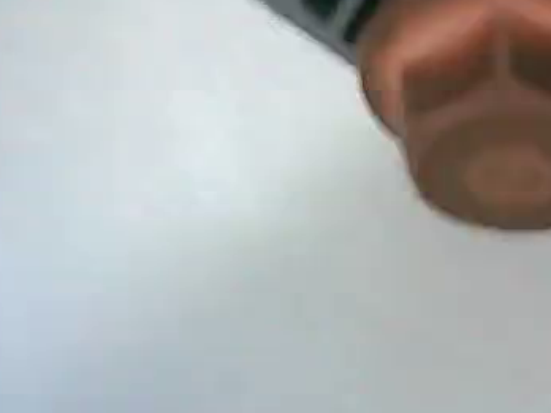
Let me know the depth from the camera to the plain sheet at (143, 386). 15.7 cm
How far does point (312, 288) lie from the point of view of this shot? 14.0 cm
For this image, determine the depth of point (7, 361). 15.8 cm
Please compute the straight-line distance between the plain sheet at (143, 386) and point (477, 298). 7.4 cm
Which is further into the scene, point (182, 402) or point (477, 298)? Point (182, 402)
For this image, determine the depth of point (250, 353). 14.9 cm
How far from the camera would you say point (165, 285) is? 14.4 cm
